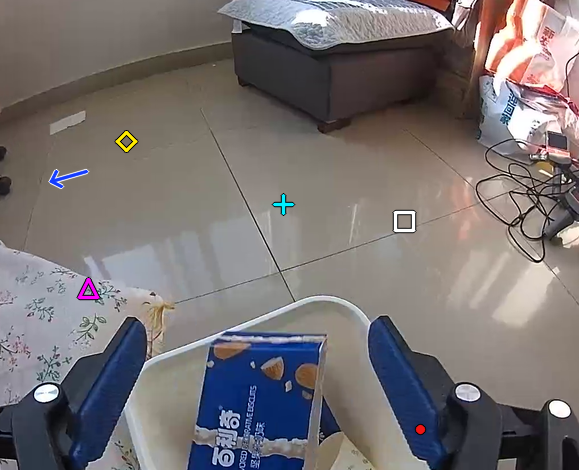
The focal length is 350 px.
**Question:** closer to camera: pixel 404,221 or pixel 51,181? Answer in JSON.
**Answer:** {"value": "pixel 404,221"}

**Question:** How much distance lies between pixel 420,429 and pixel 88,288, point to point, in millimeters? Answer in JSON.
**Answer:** {"value_mm": 354}

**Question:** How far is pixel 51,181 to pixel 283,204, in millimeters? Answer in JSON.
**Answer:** {"value_mm": 739}

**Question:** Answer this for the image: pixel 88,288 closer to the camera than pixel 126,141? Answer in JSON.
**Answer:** {"value": true}

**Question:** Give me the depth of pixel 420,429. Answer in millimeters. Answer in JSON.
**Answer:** {"value_mm": 77}

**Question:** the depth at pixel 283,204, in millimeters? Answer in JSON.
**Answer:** {"value_mm": 808}

